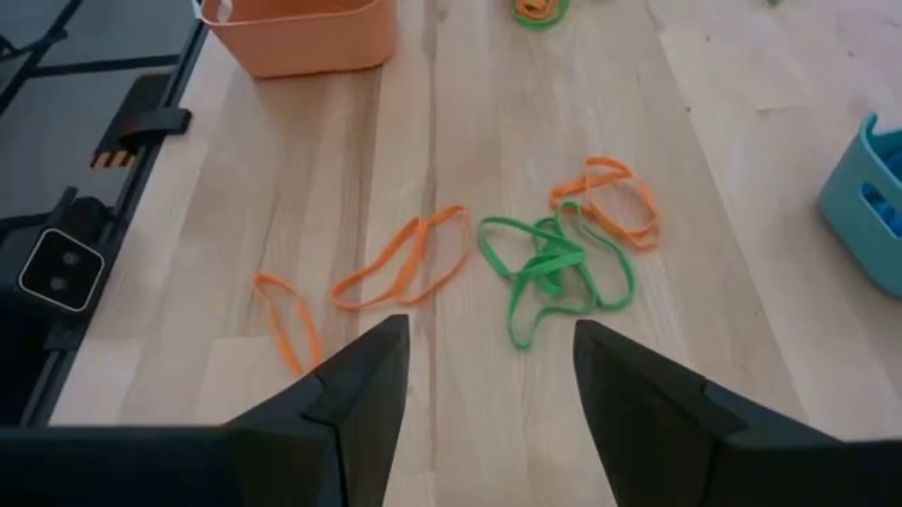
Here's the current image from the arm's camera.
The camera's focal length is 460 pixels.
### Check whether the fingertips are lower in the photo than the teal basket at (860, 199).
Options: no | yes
yes

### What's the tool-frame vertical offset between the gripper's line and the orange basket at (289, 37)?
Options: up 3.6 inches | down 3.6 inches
up 3.6 inches

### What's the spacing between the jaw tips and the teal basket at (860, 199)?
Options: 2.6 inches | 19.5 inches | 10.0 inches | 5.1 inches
10.0 inches

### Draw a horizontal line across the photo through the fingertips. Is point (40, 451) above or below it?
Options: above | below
below

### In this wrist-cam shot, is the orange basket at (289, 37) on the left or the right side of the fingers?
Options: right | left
left

